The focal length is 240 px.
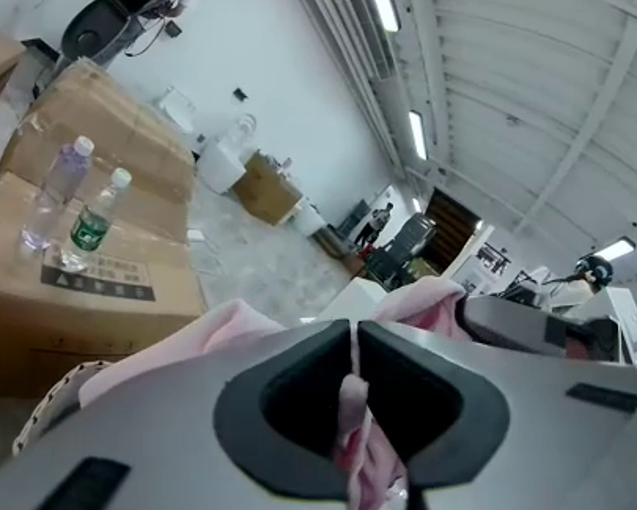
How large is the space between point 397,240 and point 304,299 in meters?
2.23

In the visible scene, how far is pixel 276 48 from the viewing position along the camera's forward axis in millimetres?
2111

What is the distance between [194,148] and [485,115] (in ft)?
11.03

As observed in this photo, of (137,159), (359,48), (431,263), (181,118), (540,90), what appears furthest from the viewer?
(431,263)

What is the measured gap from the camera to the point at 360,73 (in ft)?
8.09

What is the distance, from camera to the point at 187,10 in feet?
4.66

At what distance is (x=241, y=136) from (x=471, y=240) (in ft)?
12.82

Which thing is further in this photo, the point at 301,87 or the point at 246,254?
the point at 301,87

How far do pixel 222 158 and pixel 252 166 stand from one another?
56.4cm

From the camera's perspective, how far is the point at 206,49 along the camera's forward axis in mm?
1807

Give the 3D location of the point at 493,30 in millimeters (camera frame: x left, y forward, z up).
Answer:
(-1328, 1006, 1687)

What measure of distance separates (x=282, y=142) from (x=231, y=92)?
0.98m

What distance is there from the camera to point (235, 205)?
272.2 cm

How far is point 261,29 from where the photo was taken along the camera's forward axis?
1879 mm

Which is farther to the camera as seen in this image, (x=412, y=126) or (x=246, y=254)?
(x=412, y=126)

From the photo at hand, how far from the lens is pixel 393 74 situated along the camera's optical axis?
2.28m

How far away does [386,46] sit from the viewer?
1.93 m

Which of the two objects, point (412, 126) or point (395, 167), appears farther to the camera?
point (395, 167)

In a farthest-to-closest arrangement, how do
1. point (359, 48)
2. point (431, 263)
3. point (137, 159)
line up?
point (431, 263), point (359, 48), point (137, 159)

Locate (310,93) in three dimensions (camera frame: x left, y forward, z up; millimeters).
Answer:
(161, 2732, 2151)

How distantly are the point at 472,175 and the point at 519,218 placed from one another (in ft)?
3.07

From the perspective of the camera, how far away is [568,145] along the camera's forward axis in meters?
1.26

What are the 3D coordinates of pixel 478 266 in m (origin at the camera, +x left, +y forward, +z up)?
(-2.645, 3.468, -0.295)
